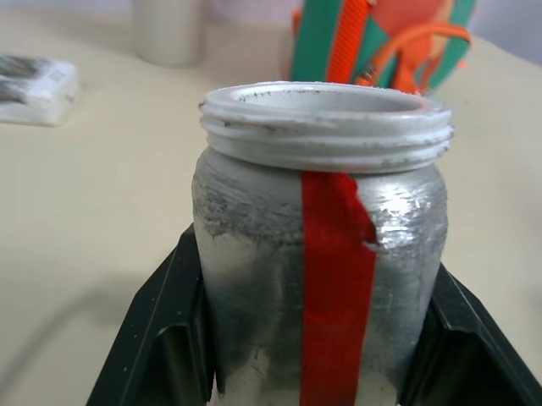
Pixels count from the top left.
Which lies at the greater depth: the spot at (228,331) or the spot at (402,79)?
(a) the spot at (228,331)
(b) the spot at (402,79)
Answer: b
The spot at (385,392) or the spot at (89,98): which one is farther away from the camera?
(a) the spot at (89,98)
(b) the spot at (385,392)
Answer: a
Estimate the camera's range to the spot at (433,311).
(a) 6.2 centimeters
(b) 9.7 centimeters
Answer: a
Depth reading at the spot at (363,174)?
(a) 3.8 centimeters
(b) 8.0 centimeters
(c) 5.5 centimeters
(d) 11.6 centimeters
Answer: c
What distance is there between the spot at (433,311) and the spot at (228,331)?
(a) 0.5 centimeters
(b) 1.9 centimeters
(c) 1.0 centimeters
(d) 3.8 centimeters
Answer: d
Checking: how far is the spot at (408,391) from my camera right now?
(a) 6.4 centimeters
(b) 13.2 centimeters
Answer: a
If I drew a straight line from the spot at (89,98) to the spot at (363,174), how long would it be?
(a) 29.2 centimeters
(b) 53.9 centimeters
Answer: a
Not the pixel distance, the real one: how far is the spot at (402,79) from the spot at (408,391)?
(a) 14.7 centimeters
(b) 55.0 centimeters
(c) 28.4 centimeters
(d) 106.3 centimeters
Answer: c
